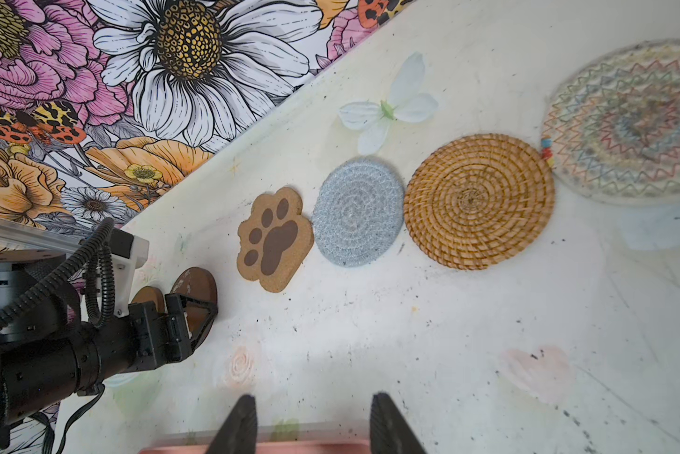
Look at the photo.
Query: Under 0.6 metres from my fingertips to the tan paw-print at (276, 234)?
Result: Yes.
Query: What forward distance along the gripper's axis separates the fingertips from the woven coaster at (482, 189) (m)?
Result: Around 0.171 metres.
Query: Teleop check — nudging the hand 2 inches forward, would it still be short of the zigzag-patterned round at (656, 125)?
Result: Yes.
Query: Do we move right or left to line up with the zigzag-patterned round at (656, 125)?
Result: Right.
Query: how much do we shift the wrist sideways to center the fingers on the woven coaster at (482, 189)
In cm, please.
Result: 13.7 centimetres right.
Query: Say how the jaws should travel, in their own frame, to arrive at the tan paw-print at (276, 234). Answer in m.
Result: 0.039 metres left, 0.086 metres down, 0.272 metres forward.
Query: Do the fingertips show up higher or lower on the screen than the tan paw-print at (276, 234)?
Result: Lower.
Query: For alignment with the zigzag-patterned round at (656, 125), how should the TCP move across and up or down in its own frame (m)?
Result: 0.218 metres right, 0.054 metres up.
